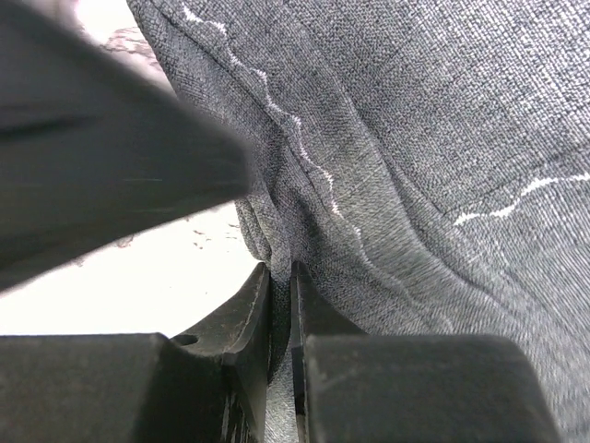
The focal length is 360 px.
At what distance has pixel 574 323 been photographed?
0.371 ft

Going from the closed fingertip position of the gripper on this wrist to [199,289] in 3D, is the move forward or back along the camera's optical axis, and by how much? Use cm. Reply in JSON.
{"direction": "forward", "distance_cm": 3.6}

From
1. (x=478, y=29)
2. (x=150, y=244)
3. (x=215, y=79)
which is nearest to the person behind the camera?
(x=478, y=29)

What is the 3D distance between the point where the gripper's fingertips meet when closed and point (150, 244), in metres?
0.088

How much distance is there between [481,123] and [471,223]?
32mm

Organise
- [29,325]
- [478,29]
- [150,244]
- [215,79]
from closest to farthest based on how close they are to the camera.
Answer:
1. [478,29]
2. [215,79]
3. [150,244]
4. [29,325]

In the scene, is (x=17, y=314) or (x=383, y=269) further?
(x=17, y=314)

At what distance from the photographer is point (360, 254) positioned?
0.132 m

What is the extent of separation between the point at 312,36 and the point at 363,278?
0.283ft

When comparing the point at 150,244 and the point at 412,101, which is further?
the point at 150,244

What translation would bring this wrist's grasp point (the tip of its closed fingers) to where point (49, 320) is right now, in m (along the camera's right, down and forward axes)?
(-0.175, 0.051, 0.112)

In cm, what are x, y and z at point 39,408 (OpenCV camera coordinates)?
(-2.2, 1.6, 3.0)

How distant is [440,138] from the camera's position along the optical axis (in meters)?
0.118

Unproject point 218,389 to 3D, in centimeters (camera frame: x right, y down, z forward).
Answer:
(-1.1, 2.3, 5.1)

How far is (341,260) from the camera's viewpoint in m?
0.137

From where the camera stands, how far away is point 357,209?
128 mm

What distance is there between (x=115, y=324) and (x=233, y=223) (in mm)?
119

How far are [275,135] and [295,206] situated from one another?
0.090ft

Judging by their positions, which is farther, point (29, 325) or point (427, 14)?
point (29, 325)

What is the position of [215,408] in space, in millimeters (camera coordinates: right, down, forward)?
(-13, 29, 57)

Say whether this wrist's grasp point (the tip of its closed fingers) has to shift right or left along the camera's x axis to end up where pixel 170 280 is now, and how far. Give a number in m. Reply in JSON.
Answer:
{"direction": "left", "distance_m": 0.062}

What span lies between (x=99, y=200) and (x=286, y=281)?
0.082 metres

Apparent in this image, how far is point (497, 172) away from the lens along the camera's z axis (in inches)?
4.43

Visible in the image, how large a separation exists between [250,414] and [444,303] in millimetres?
83

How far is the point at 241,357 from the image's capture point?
6.8 cm

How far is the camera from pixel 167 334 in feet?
0.667

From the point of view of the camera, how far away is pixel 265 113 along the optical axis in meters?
0.131
